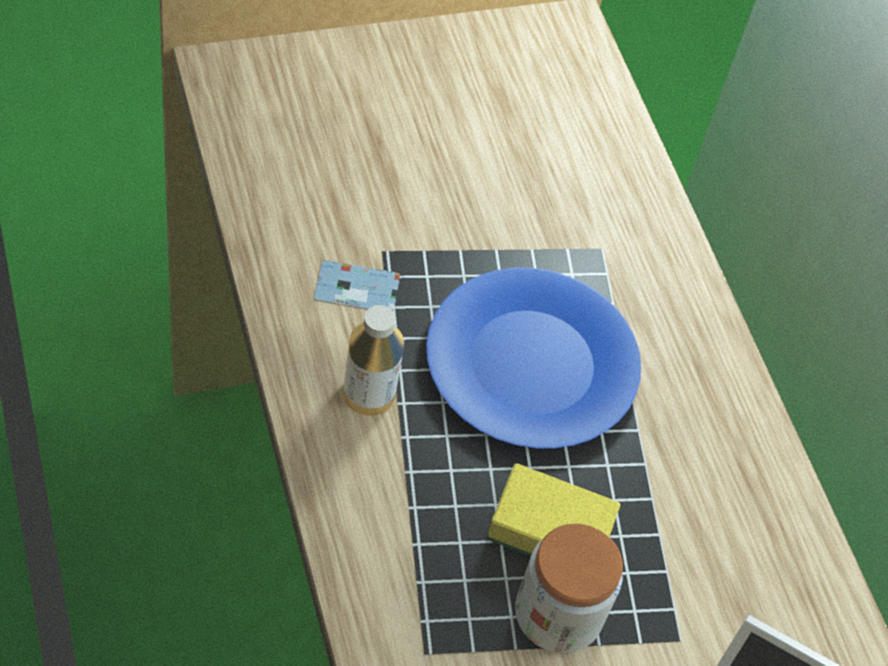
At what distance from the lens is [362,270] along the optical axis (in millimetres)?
1760

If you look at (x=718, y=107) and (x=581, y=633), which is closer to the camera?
(x=581, y=633)

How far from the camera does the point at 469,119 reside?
1908 mm

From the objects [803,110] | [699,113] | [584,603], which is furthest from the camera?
[699,113]

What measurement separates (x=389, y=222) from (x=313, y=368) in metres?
0.21

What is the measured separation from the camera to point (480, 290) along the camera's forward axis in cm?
174.8

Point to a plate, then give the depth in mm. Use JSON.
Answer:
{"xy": [533, 357], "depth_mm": 1718}

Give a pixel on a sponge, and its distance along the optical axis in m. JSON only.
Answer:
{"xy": [545, 509], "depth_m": 1.574}

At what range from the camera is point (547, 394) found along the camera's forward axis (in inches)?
66.67

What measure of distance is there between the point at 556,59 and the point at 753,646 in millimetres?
875

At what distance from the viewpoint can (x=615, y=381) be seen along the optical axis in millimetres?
1703

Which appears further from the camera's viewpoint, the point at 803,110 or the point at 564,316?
the point at 803,110

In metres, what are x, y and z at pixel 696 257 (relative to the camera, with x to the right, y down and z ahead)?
(0.286, -0.085, 1.829)

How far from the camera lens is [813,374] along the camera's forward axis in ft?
7.20

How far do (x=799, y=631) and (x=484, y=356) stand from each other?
16.74 inches

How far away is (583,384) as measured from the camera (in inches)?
67.15

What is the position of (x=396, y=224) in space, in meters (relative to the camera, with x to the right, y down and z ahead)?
(-0.053, -0.121, 1.805)

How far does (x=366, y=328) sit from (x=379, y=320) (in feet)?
0.05

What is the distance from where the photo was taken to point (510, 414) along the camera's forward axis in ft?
5.48
